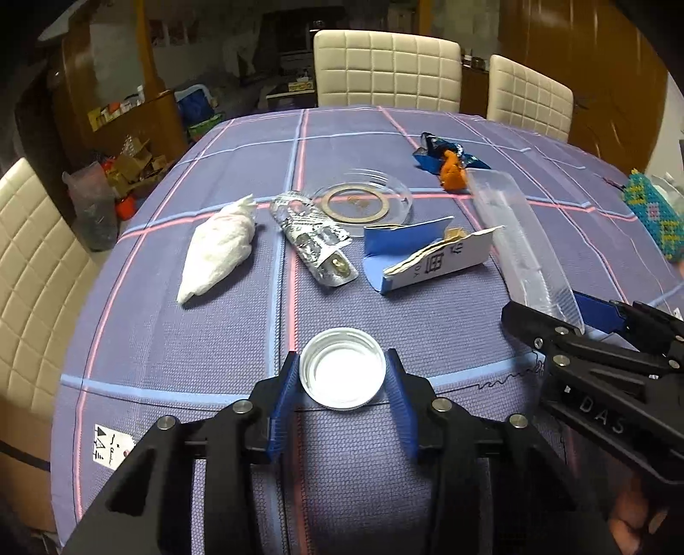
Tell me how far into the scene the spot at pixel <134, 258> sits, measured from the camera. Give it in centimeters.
18.5 centimeters, roughly.
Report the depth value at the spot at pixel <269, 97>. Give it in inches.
I'd say 95.3 inches.
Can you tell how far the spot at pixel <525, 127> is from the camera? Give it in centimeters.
56.0 centimeters.
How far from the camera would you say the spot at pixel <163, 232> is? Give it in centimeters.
It's 20.3 centimeters away.
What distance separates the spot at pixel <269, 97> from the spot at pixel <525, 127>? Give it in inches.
Around 116.1 inches, point to point.
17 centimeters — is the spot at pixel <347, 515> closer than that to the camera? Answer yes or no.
yes
